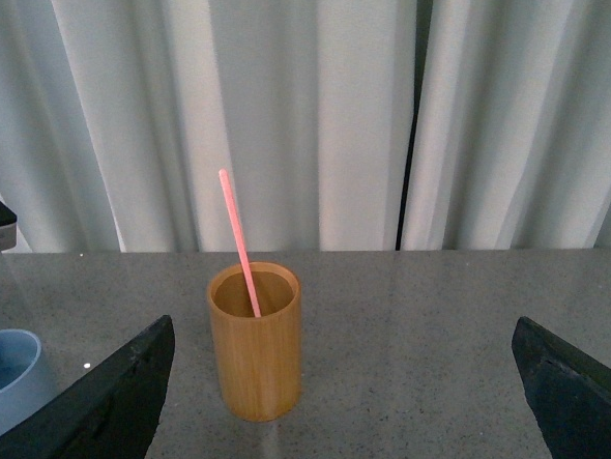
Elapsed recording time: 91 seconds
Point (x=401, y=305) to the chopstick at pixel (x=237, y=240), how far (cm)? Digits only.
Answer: 25.8
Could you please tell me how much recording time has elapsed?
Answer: The elapsed recording time is 91 seconds.
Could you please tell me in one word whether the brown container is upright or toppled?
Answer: Upright
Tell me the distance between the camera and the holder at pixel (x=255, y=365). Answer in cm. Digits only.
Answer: 34.6
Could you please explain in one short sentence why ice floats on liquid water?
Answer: Ice floats because it is less dense than liquid water.
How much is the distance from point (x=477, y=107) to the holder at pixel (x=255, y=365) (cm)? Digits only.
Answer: 46.2
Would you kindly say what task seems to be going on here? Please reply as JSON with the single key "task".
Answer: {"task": "placing a pink stick into a brown cup or taking it out"}
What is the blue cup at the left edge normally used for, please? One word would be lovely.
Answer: Drinking
